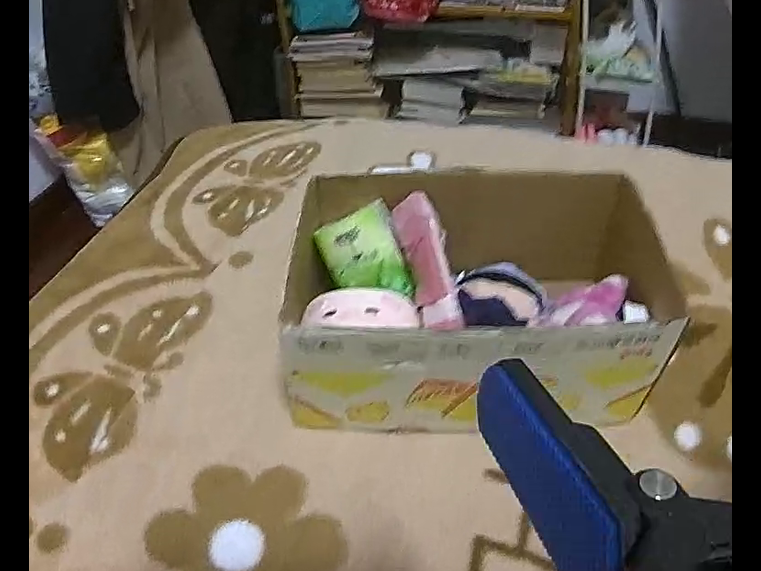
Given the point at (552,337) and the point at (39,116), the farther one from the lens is the point at (39,116).
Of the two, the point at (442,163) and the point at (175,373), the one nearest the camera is the point at (175,373).
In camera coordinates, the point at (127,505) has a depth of three hundred twenty-two millimetres.
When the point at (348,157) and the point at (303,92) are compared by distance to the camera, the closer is the point at (348,157).
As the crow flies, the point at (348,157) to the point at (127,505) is four hundred fifty-five millimetres.
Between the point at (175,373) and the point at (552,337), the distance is two hundred seventy-four millimetres.
